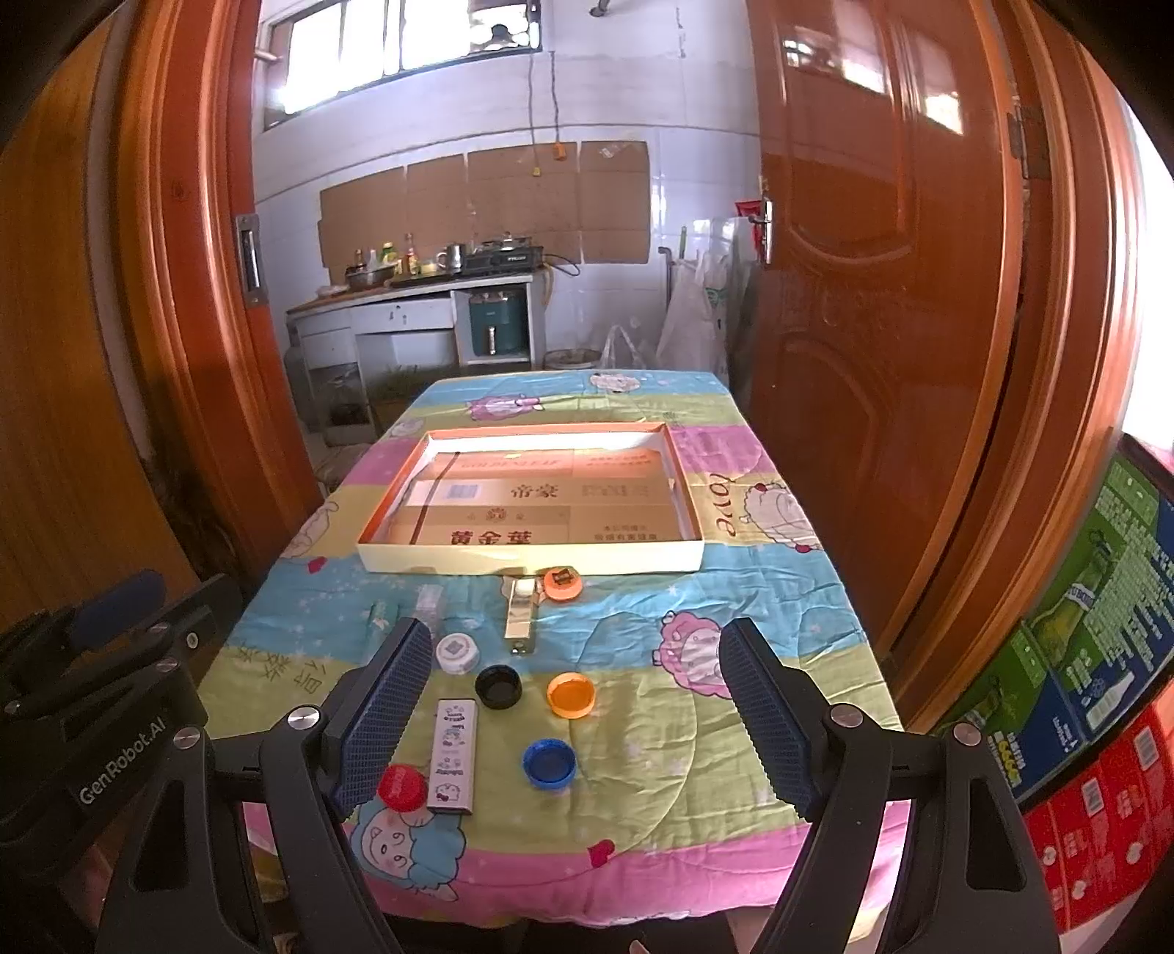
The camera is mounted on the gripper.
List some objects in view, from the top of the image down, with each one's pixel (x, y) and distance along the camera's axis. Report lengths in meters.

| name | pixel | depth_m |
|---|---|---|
| black gas stove | [526, 258] | 1.601 |
| shallow cardboard box | [684, 555] | 0.360 |
| orange bottle cap | [564, 583] | 0.351 |
| white bottle cap | [456, 653] | 0.297 |
| black bottle cap | [497, 687] | 0.284 |
| orange bottle cap | [571, 695] | 0.274 |
| blue bottle cap | [549, 764] | 0.232 |
| white rectangular box | [451, 773] | 0.222 |
| red bottle cap | [402, 788] | 0.211 |

